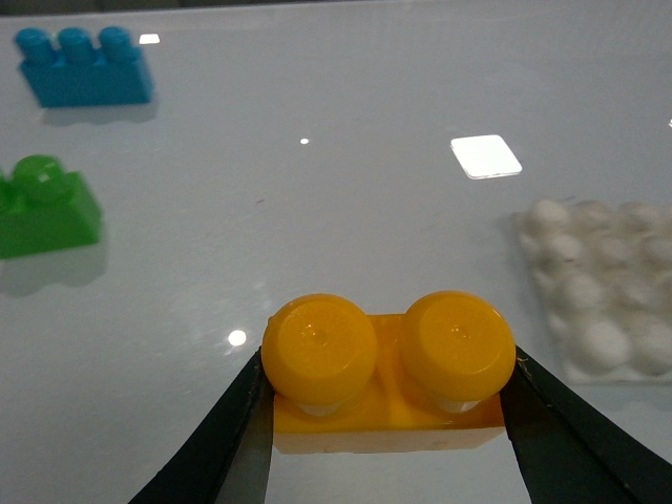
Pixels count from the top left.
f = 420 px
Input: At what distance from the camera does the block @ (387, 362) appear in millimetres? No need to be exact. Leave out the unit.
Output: 98
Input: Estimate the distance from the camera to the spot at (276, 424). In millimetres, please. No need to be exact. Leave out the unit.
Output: 93
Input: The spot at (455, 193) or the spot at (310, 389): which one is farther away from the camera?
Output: spot at (455, 193)
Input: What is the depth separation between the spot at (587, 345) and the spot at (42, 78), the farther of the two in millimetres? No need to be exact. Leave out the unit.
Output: 126
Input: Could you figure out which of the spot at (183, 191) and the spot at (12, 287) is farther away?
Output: spot at (183, 191)
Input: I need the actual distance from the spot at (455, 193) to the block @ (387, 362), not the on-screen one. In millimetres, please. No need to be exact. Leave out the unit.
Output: 256
